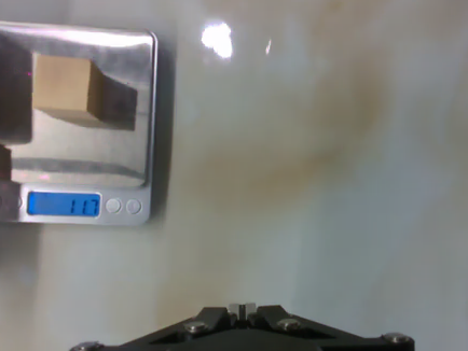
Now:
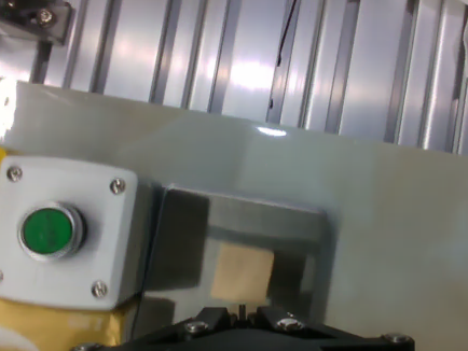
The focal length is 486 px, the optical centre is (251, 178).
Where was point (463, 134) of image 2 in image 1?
out of view
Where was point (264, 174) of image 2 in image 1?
[94, 9]
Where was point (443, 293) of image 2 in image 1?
[281, 100]
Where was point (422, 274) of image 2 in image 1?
[259, 85]
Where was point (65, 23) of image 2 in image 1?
out of view
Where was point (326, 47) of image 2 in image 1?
out of view
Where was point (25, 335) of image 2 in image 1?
out of view
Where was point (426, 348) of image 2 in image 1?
[271, 152]
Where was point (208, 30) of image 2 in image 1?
out of view
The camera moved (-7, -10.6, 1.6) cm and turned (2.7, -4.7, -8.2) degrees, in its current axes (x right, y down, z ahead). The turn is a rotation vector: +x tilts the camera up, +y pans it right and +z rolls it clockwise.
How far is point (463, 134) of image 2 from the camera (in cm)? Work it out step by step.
Same point in image 1: out of view, so can't triangulate
Estimated depth: about 32.7 cm
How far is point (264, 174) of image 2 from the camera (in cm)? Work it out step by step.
Same point in image 1: (94, 9)
Lens distortion: small
With the camera's turn undone = (94, 9) rotated by (-2.7, 4.7, 8.2) degrees = (162, 20)
Shift in y = 20 - 174 = -154 px
Pixels from centre = 20 - 178 = -158 px
Depth = (focal length * move down - pixels from centre * move ahead) / shift = (486 * (-10.6) - (-158) * 1.6) / (-154) = (-5151.6 - (-252.8)) / (-154) = -4898.8 / (-154) = 31.8 cm
